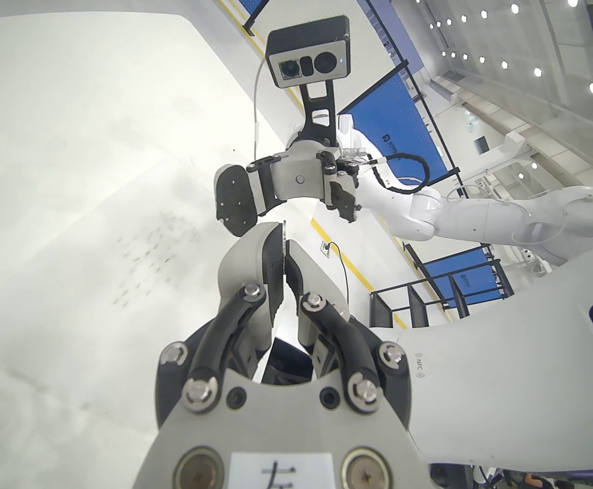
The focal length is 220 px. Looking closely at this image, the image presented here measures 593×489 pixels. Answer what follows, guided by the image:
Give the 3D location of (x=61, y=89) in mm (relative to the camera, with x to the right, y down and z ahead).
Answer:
(-293, -201, 254)

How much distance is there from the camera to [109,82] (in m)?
0.308

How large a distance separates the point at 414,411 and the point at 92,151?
1.847 ft

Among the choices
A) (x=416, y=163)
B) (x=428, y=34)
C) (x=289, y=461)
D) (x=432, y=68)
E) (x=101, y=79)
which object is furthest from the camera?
(x=432, y=68)

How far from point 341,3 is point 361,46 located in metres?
0.435

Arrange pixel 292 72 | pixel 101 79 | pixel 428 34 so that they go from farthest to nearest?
pixel 428 34
pixel 101 79
pixel 292 72

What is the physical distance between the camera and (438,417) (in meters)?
0.289

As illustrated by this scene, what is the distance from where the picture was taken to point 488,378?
0.272 m

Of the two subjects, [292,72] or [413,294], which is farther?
[413,294]

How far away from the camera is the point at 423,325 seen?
203.4cm

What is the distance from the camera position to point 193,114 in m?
0.422

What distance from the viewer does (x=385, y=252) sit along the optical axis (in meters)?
3.390

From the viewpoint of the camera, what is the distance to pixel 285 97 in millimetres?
2537

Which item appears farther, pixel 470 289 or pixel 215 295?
pixel 470 289

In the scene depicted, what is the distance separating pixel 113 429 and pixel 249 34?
3.356 m

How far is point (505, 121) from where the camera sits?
4.354m

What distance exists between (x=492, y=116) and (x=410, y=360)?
666.3 centimetres

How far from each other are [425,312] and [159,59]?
8.713 ft

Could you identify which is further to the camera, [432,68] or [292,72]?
[432,68]

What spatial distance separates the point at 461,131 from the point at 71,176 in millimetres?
6584

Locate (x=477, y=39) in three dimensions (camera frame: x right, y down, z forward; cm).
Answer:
(407.0, -444.3, 419.7)

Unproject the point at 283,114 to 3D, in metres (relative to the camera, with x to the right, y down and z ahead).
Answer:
(-0.054, -1.403, 2.343)

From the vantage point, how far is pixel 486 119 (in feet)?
15.039
